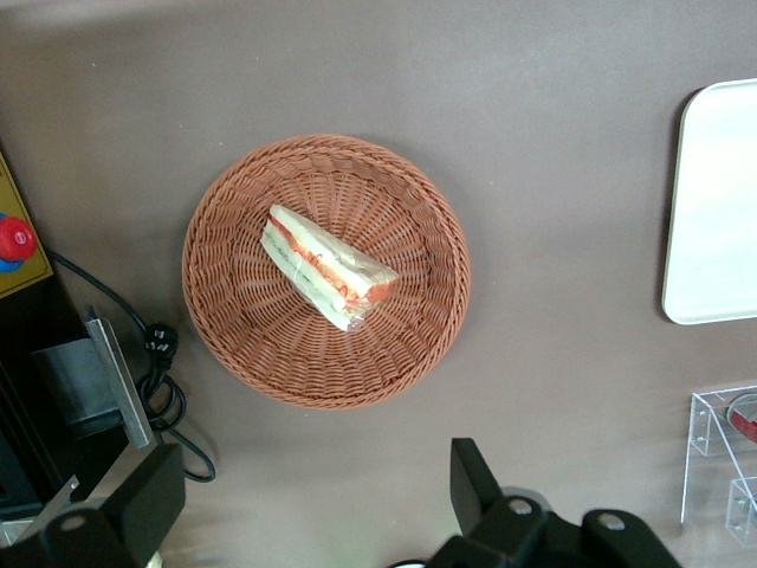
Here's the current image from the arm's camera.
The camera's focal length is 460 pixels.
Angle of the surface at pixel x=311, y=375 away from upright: 36°
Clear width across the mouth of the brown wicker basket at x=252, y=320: 27.4 cm
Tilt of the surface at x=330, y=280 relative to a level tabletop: 37°
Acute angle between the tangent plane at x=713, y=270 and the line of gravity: 89°
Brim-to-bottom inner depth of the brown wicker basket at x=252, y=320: 4.3 cm
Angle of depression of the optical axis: 72°
